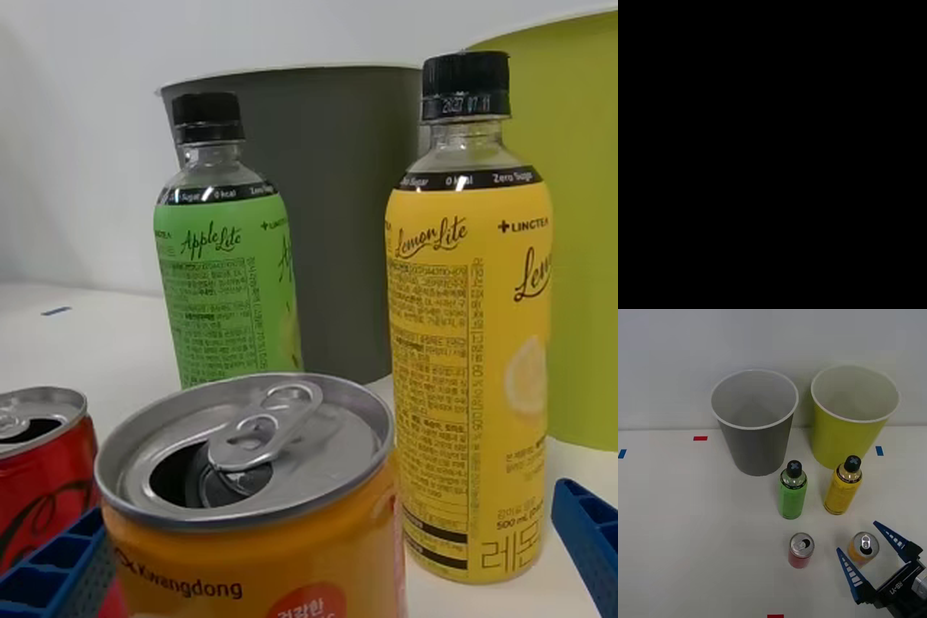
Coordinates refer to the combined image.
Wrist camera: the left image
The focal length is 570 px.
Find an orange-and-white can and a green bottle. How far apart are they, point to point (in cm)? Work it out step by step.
Orange-and-white can: at (267, 597), depth ≈ 8.1 cm
Green bottle: at (229, 267), depth ≈ 25.5 cm
Difference in the image plane ≈ 8.0 cm
Depth difference = 25.5 − 8.1 = 17.4 cm
Distance = √(difference in the image plane² + depth difference²) = √(8.0² + 17.4²) = 19.2 cm
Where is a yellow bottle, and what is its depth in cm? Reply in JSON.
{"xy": [471, 321], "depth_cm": 20.1}
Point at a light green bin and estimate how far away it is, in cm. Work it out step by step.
Location: (614, 235)
Edges: (584, 18), (584, 444)
Size in pixels = 444 − 18 = 426 px
True size ≈ 22.9 cm
Depth = focal length × true size ÷ size in pixels = 570 × 22.9 ÷ 426 = 30.6 cm
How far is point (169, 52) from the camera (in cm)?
63.9
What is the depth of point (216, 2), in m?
0.583
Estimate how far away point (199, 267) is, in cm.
25.6
